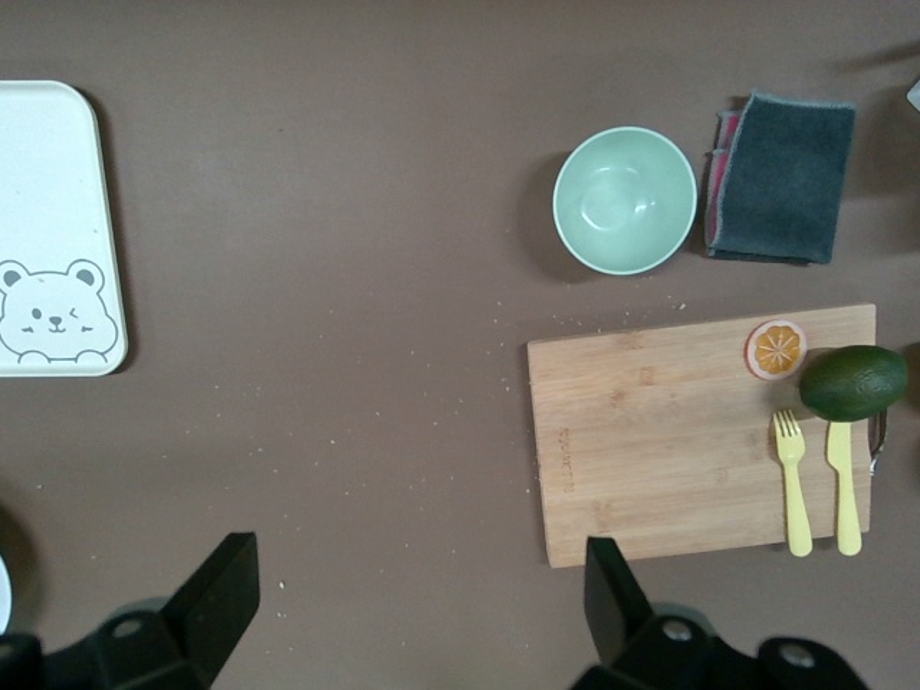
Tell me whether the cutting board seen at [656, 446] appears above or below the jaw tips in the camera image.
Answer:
Above.
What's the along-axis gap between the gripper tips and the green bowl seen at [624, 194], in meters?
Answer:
0.352m.
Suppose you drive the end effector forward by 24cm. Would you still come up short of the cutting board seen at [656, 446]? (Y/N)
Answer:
Y.
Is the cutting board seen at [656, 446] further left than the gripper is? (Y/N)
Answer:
N.
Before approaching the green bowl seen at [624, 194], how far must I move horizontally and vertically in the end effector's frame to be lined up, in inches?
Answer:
6.2in to the right, then 6.2in up.
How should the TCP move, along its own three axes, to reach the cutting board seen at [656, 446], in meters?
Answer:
0.202m to the right, then 0.080m down, then 0.369m forward.
